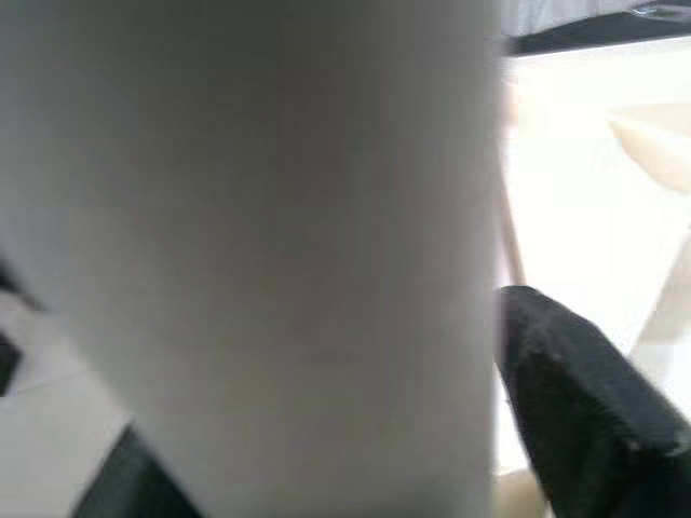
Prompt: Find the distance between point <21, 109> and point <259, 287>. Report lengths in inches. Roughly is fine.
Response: roughly 1 inch

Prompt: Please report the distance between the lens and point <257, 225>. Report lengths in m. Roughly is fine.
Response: That's 0.04 metres.

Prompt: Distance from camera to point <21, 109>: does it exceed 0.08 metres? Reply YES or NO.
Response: NO

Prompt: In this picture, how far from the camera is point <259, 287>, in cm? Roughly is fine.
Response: Approximately 4 centimetres.

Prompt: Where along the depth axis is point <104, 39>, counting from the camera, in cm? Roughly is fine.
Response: Point <104, 39> sits about 3 centimetres away.

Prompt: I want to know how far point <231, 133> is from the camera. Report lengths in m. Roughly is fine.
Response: I'd estimate 0.04 metres.

